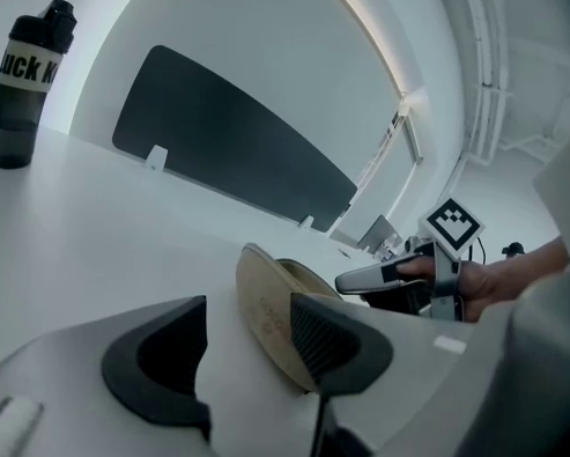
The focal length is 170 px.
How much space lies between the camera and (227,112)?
1.054 feet

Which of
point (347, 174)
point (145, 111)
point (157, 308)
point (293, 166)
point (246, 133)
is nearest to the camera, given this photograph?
point (157, 308)

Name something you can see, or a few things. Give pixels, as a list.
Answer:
- bottle (28, 81)
- case (272, 318)

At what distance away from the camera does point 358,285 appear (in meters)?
0.203

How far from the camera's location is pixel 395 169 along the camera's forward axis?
133.5 cm

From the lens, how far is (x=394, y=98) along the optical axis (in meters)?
0.850

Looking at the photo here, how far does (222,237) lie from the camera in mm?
276

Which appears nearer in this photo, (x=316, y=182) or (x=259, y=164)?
(x=259, y=164)

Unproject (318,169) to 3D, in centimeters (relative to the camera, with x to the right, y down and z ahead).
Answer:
(11.1, -18.8, 54.6)

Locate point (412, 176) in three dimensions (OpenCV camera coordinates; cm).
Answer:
(132.3, -50.4, 159.9)

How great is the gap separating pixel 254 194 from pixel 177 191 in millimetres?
229

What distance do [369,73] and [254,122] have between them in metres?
0.782

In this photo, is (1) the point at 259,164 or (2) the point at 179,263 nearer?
(2) the point at 179,263

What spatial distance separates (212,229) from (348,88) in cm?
85.2

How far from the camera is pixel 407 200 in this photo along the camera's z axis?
5.265 ft

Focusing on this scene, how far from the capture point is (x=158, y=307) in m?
0.064

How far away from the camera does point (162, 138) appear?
0.282 meters

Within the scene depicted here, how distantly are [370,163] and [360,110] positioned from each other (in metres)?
0.435
